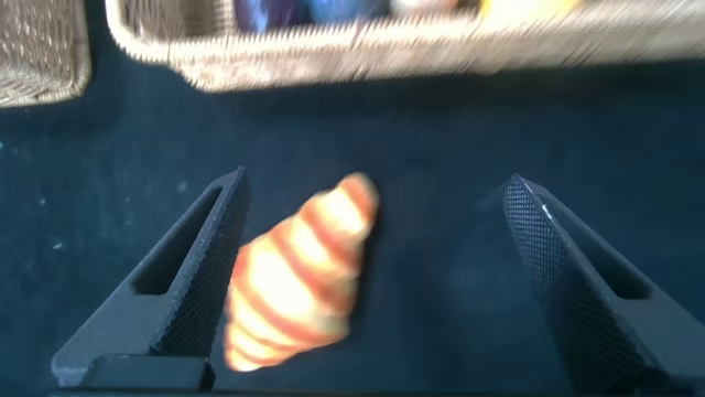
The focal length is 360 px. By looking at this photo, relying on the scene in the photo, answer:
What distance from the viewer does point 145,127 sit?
0.27m

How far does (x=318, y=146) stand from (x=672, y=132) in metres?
0.22

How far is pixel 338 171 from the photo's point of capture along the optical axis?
251mm

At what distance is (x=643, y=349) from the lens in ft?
0.22

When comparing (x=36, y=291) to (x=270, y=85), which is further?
(x=36, y=291)

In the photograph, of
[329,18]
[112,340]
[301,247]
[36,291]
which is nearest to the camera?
[112,340]

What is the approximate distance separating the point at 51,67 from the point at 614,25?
0.34m

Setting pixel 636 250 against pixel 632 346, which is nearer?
pixel 632 346

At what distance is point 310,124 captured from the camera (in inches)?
9.88

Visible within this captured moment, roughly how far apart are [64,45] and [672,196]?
1.367ft

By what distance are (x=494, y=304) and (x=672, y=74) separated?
0.592 ft

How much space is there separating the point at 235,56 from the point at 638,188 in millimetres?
255

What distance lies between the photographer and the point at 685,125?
218mm

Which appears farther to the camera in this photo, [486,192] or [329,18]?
[486,192]

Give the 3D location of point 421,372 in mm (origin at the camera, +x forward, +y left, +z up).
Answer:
(250, -50, -119)

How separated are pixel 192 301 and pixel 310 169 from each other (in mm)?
177

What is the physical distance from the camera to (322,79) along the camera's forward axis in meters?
0.24

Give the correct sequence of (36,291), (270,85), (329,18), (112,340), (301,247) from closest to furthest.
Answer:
(112,340)
(329,18)
(301,247)
(270,85)
(36,291)

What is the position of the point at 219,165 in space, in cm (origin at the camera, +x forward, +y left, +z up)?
(26.1, 9.5, 2.6)

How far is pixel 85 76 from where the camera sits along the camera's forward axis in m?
0.26

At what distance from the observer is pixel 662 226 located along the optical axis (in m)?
0.22

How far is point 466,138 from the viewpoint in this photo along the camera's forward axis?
23.8 cm

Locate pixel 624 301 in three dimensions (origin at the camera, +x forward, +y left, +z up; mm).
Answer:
(77, -60, -22)
